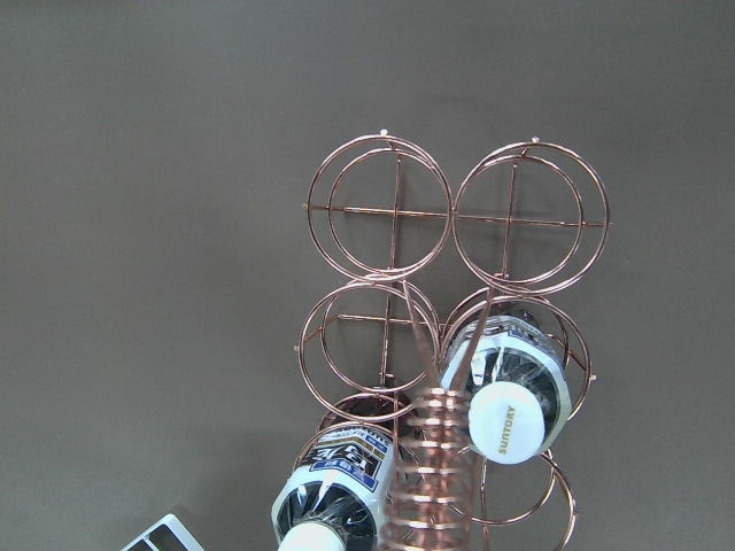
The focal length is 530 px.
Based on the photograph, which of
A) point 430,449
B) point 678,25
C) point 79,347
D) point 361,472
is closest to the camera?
point 430,449

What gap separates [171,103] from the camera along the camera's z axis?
42.8cm

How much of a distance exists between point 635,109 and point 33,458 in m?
0.579

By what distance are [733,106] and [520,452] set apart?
1.048ft

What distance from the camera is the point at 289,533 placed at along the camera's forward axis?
0.275 meters

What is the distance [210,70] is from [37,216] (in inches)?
7.56

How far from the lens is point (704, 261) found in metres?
0.404

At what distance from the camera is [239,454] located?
1.498 feet

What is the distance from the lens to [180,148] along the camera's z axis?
431 millimetres

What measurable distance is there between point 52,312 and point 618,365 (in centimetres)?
47.0

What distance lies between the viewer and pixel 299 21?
1.351 ft

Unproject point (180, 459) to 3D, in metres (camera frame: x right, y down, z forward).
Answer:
(-0.162, 0.157, 0.462)

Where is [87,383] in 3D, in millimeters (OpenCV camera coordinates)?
(-242, 91, 462)

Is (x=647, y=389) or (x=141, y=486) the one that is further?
(x=141, y=486)

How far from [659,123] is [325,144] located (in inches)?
9.91

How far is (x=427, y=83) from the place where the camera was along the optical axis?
1.341ft

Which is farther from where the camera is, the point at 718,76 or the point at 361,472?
the point at 718,76

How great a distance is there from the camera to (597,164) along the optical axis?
404mm

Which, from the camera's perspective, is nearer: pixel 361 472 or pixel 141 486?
pixel 361 472

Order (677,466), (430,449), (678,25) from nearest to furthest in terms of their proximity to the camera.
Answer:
1. (430,449)
2. (678,25)
3. (677,466)

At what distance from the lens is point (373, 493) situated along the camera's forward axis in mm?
303

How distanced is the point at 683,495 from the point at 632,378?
10.6 centimetres

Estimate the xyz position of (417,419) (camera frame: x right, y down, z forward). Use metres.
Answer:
(0.027, 0.077, 0.291)
